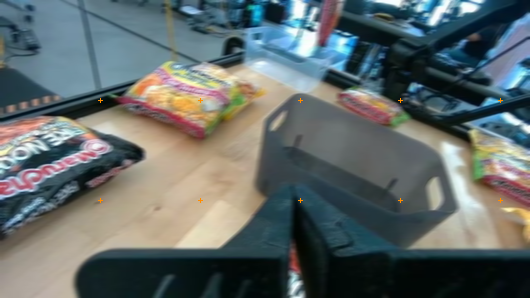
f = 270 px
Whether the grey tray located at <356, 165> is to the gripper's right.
Yep
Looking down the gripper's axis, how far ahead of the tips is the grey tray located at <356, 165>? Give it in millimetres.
256 mm
